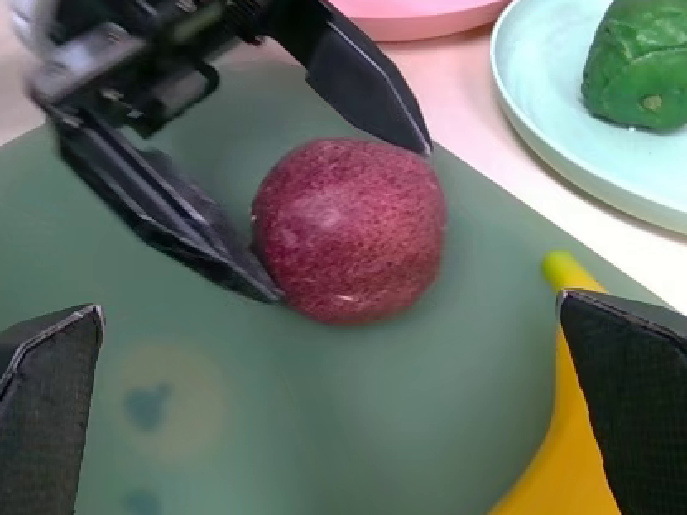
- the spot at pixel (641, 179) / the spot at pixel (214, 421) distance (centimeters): 19.1
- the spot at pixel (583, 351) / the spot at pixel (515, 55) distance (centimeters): 25.5
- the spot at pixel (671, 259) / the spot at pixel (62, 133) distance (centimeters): 21.0
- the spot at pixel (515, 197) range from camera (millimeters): 264
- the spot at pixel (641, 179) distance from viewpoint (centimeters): 27.2
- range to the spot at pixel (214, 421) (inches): 7.8
